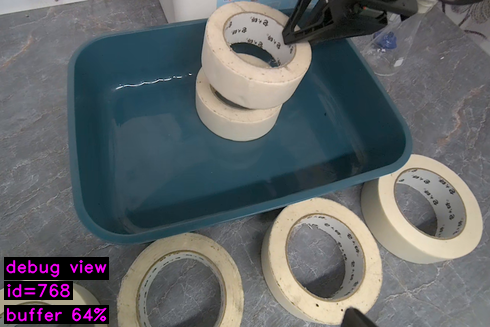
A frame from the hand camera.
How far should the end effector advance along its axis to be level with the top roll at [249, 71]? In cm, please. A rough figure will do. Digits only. 22
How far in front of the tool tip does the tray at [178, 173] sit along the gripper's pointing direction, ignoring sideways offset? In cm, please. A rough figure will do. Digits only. 22
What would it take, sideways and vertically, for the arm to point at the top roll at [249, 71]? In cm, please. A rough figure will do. 4 right and 6 up
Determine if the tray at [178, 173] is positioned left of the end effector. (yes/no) yes
